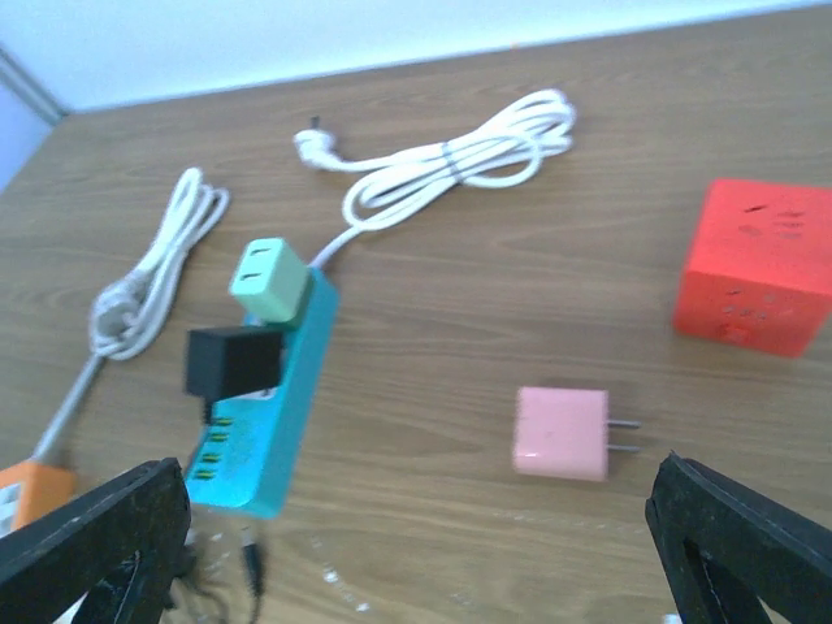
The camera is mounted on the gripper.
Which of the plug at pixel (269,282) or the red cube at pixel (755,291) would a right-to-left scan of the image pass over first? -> The red cube
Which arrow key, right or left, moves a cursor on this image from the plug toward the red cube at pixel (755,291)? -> Right
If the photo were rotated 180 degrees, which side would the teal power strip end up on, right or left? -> Right
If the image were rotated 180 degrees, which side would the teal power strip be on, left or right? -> Right
